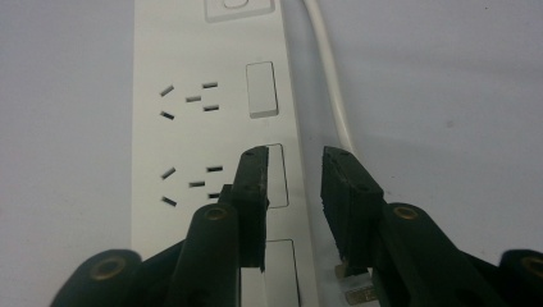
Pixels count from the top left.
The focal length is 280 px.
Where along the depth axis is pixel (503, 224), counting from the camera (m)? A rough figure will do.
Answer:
Depth: 0.14 m.
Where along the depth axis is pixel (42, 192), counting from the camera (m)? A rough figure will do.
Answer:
Depth: 0.17 m.
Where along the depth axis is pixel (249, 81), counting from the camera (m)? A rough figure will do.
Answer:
Depth: 0.14 m.
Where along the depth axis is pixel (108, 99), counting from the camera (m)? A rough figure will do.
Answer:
Depth: 0.18 m.
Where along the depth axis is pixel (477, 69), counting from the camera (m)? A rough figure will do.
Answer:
Depth: 0.15 m.
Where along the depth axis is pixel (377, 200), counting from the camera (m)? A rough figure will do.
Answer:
Depth: 0.07 m.
